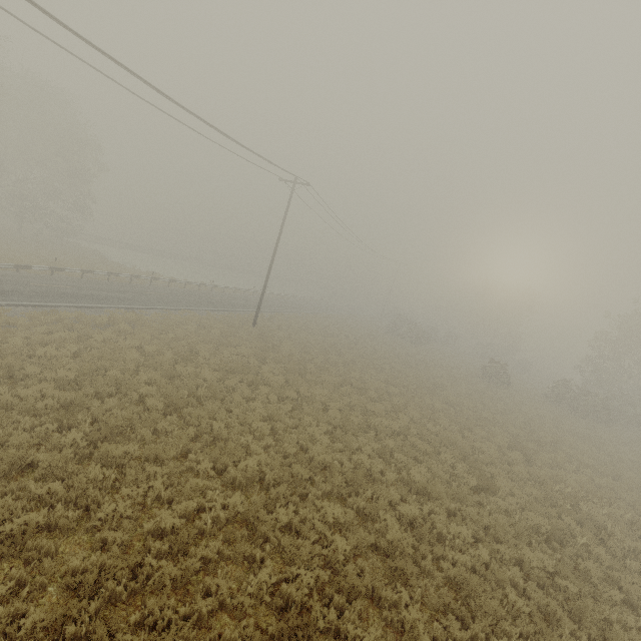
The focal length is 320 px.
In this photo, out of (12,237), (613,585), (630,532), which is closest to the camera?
(613,585)

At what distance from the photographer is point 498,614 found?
6.75 metres

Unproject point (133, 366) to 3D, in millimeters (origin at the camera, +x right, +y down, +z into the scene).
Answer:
(-7476, 1824, 12828)

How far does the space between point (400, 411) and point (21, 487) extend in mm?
14563

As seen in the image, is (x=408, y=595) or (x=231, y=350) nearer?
(x=408, y=595)

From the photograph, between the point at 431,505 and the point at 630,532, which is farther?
the point at 630,532

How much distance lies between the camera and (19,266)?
850 inches

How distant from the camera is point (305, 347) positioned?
80.1 feet

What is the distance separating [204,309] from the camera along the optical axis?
27.3m

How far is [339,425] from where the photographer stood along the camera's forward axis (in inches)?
531

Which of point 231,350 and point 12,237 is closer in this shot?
point 231,350

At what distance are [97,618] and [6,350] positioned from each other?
1045 centimetres

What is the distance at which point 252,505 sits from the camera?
7520 millimetres

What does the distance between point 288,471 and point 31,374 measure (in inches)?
365

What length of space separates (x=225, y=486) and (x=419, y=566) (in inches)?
205

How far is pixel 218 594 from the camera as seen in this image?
562 cm

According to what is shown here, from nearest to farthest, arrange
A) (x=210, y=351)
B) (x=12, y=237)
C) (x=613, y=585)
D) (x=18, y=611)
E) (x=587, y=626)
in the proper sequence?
1. (x=18, y=611)
2. (x=587, y=626)
3. (x=613, y=585)
4. (x=210, y=351)
5. (x=12, y=237)

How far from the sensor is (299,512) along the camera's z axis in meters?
8.03

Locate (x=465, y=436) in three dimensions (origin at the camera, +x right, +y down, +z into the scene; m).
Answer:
(7.36, 5.88, 16.30)
